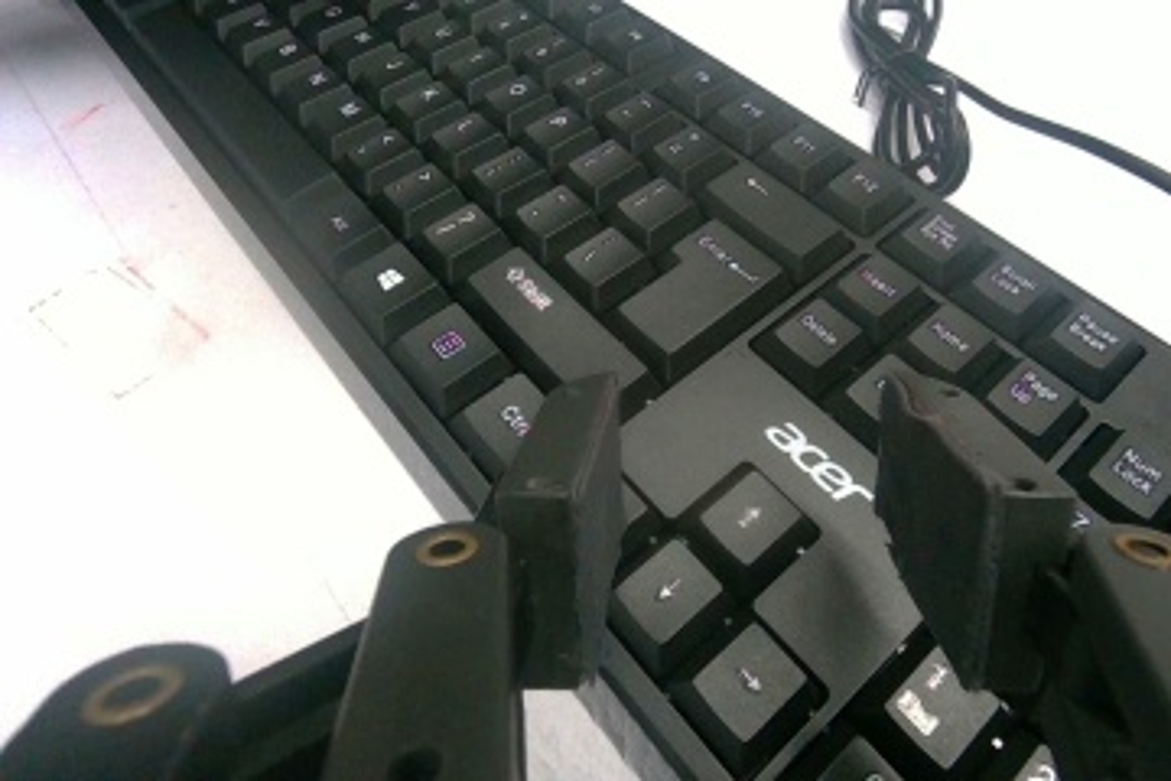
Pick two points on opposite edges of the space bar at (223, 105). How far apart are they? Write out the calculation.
True span ≈ 1.8 cm
Edge pixels: (201, 126), (249, 82)
Span in pixels = sqrt((249 - 201)^2 + (126 - 82)^2) = 65 px
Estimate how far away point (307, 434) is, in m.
0.153
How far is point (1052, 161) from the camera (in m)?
0.208
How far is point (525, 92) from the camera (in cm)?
18.7
